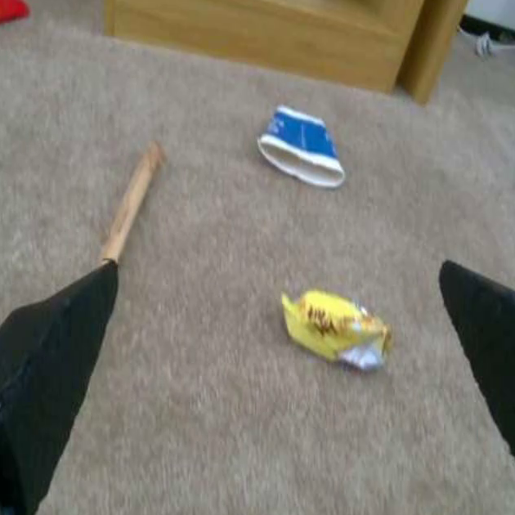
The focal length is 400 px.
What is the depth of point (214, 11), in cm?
67.1
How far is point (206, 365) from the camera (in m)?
0.323
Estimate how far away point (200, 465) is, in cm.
27.3
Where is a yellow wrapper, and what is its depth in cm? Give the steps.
Position in the image: (335, 329)
Edge pixels: (281, 301), (386, 353)
Size in the image = √((386 − 281)² + (353 − 301)²) = 117 px
Actual size ≈ 10.0 cm
Distance from the camera = focal length × actual size ÷ size in the image = 400 × 10.0 ÷ 117 = 34.2 cm
